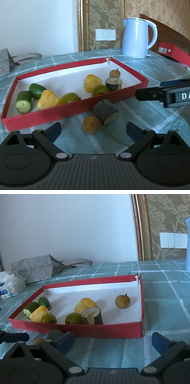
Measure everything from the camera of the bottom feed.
(1) open gripper how much for the brown fruit at [122, 301], in mm?
Solution: around 32 millimeters
(2) Give the depth of the brown fruit at [122, 301] relative to the camera. Measure in mm.
Solution: around 260 millimeters
(3) What depth does the camera see the red tray at [99, 330] at, in mm?
Solution: around 197 millimeters
